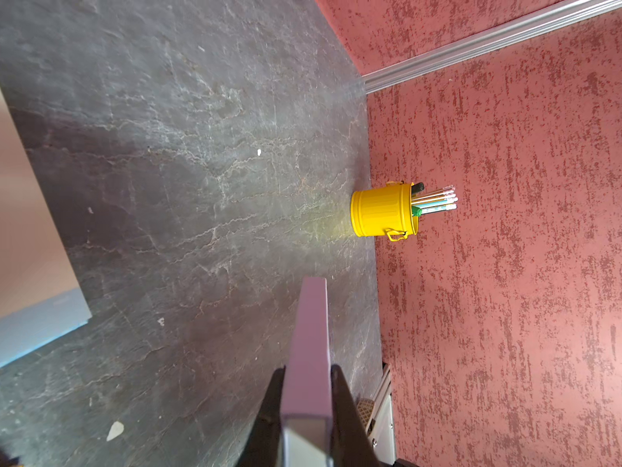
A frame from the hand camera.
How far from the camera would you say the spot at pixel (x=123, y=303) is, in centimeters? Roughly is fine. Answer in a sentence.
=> The range from the camera to the spot at pixel (x=123, y=303) is 16 centimeters.
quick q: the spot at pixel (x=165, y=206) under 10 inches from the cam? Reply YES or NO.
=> YES
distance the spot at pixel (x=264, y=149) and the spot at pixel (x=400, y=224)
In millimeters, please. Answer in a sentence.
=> The spot at pixel (x=264, y=149) and the spot at pixel (x=400, y=224) are 306 millimeters apart.
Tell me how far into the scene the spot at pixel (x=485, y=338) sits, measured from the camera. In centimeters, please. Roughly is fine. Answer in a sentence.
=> The camera is separated from the spot at pixel (x=485, y=338) by 62 centimeters.
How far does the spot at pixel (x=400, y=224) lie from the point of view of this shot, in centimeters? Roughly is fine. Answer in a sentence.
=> The depth of the spot at pixel (x=400, y=224) is 49 centimeters.
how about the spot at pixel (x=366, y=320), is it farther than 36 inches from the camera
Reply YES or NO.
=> NO
